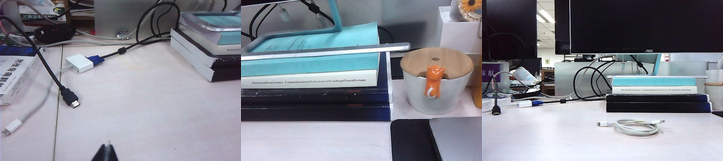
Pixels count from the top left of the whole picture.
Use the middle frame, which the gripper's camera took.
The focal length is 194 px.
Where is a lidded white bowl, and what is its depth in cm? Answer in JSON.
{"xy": [435, 81], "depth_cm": 26.0}
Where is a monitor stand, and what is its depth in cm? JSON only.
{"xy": [319, 50], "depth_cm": 34.0}
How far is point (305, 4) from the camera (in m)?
0.45
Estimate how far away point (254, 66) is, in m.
0.34
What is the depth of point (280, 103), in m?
0.34
